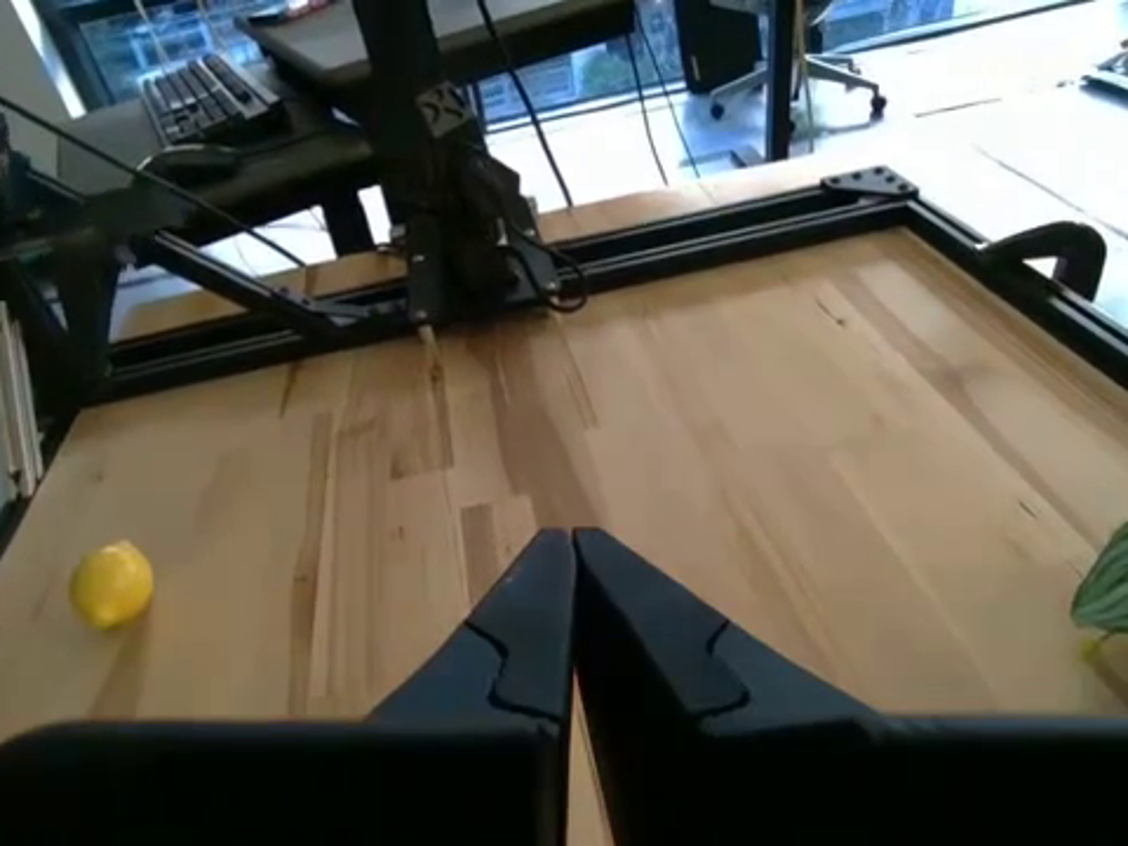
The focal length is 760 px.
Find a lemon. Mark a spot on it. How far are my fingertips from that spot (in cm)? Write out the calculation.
Where the fingertips would meet: at (582, 551), depth ~ 10.9 cm
Lemon: at (113, 574), depth ~ 43.0 cm
Ahead = object depth - fingertip depth = 43.0 - 10.9 = 32.1 cm
Right of the fingertips ~ -23.6 cm
Down from the fingertips ~ 6.9 cm
Distance = sqrt(ahead**2 + right**2 + down**2) = sqrt(32.1**2 + (-23.6)**2 + 6.9**2) = 40.4 cm
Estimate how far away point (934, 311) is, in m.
0.549
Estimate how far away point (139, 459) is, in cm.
57.3
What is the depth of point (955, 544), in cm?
39.0
